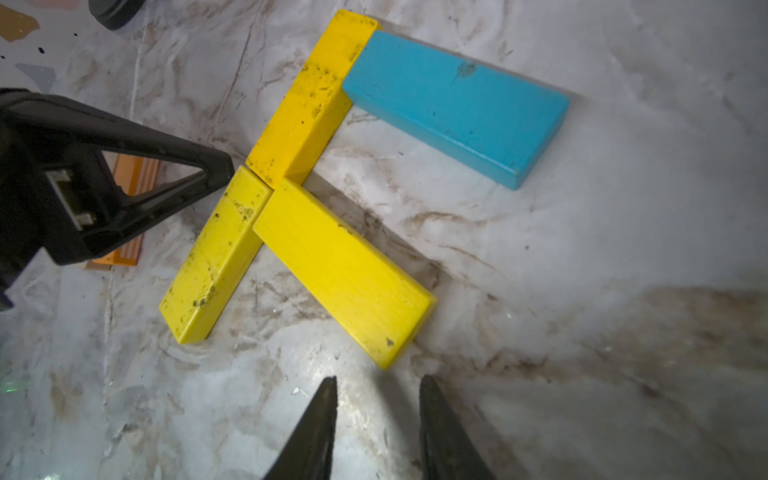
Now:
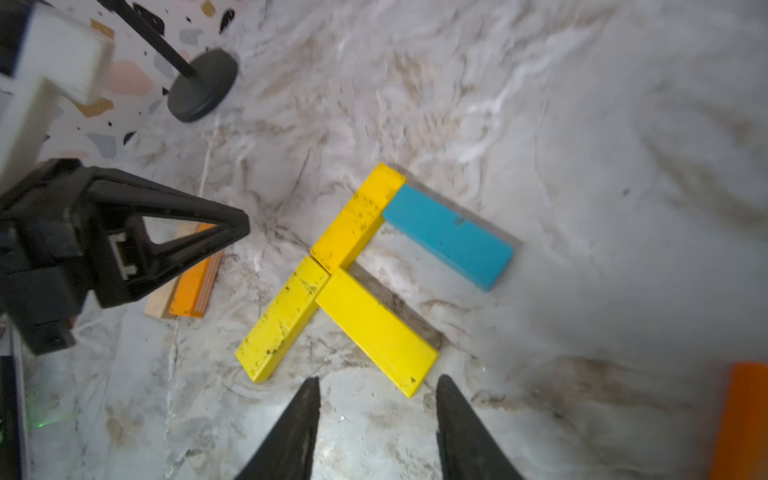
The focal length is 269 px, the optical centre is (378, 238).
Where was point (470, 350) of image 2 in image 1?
[485, 286]
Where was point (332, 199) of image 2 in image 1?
[280, 87]
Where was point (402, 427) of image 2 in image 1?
[378, 403]
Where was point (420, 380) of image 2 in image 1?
[403, 340]
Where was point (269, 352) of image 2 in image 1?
[196, 303]
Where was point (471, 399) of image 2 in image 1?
[485, 366]
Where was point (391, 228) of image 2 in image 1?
[361, 114]
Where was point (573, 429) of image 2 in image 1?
[681, 417]
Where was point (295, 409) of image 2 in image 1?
on the gripper
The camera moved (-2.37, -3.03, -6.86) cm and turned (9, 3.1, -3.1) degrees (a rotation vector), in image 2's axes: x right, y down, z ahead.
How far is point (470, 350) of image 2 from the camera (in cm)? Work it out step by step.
Same point in image 1: (485, 286)
Lens distortion: small, but non-square pixels can throw off triangulation
Depth ≈ 16.6 cm
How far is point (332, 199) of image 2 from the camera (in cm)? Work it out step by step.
Same point in image 1: (280, 87)
Lens distortion: small, but non-square pixels can throw off triangulation
Depth ≈ 24.3 cm
